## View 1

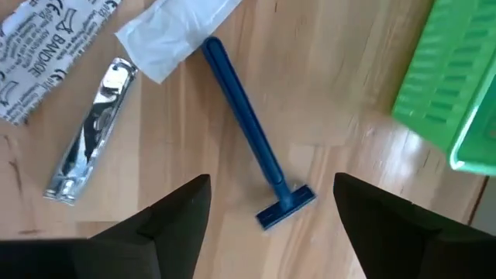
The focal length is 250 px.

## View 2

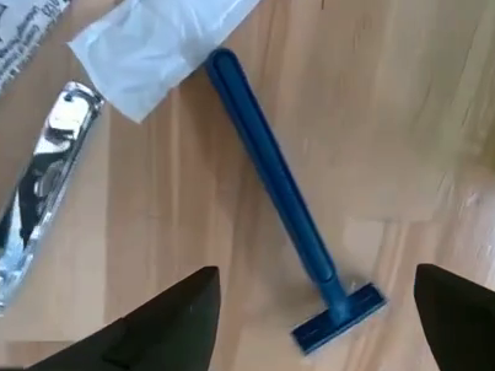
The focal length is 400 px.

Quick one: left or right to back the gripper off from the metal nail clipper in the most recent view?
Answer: Right.
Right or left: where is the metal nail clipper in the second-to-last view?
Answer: Left.
